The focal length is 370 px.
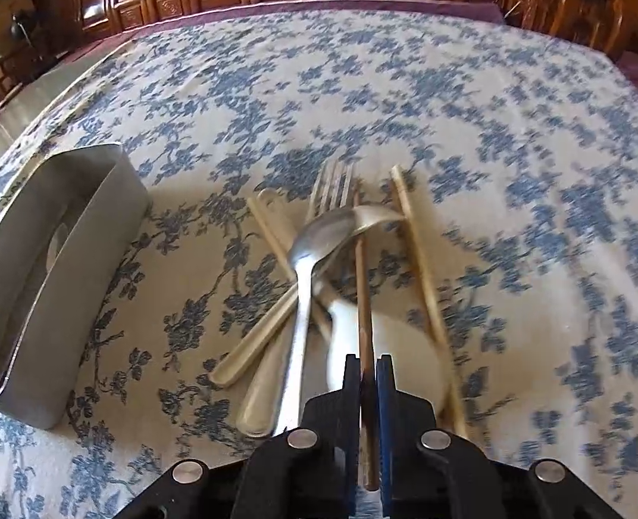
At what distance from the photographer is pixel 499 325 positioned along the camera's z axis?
18.2 cm

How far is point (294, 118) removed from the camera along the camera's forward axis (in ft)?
1.052

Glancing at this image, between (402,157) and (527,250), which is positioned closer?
(527,250)

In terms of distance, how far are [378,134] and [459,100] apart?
0.105 meters

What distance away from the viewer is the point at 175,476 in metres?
0.064

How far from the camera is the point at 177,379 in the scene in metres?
0.187

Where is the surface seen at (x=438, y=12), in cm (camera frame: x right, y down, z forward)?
(31.1, -70.9, 83.2)

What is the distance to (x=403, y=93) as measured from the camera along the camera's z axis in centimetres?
33.5

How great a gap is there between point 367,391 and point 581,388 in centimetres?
13.5

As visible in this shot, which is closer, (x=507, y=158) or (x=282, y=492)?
(x=282, y=492)

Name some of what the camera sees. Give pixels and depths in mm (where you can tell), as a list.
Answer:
- brown chopstick (361, 280)
- fork (331, 179): 266 mm
- white spoon (400, 352)
- steel spoon (319, 239): 218 mm

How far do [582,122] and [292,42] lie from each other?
1.281ft

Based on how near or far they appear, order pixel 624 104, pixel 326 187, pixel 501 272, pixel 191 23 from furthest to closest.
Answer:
pixel 191 23 > pixel 624 104 > pixel 326 187 > pixel 501 272

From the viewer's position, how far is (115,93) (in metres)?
0.450

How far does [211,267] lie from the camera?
9.06 inches

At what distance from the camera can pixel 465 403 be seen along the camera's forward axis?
0.527ft

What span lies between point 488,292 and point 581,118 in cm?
27.2

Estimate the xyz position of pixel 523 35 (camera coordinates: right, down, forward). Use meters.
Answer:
(0.323, -0.383, 0.457)
